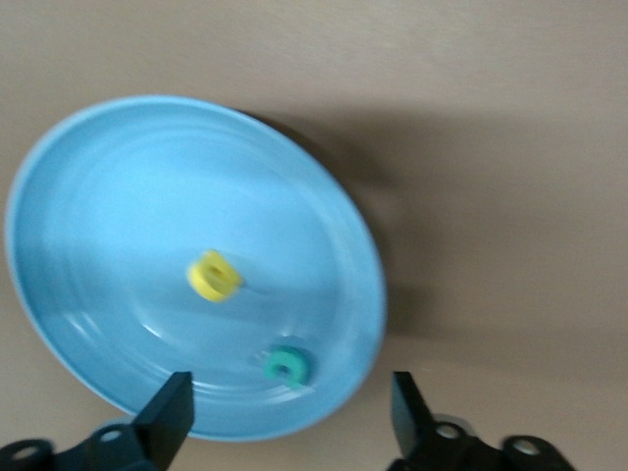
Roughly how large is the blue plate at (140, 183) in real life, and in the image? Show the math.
Real size ~ 19.3 cm
Edges: (10, 201), (382, 332)
Size in the image = sqrt((382 - 10)**2 + (332 - 201)**2) = 394 px
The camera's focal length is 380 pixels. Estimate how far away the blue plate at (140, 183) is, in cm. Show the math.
Distance = focal length * real size / size in the image = 380 * 19.3 / 394 = 18.6 cm
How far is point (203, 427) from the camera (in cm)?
24.1
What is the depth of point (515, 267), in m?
0.195
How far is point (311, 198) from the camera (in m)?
0.187
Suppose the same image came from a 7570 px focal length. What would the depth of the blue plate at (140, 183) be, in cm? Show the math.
Distance = focal length * real size / size in the image = 7570 * 19.3 / 394 = 370.8 cm
